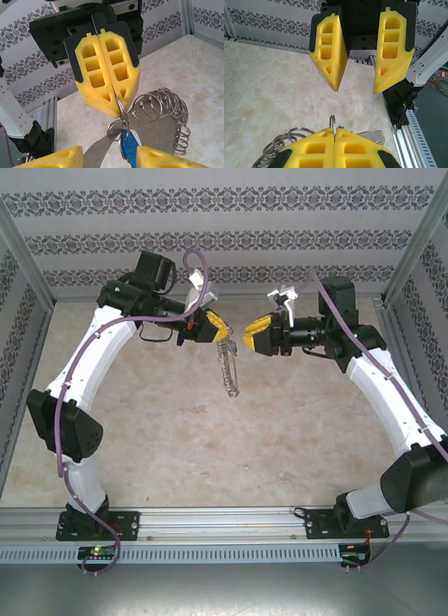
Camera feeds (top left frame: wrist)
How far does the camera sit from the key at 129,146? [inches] around 5.1 inches
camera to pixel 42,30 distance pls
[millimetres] around 137 millimetres
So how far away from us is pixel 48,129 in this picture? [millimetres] around 658 millimetres
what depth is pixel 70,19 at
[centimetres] around 13.8 centimetres
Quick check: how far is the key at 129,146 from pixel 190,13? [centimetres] around 80.9 centimetres
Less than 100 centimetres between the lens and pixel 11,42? yes
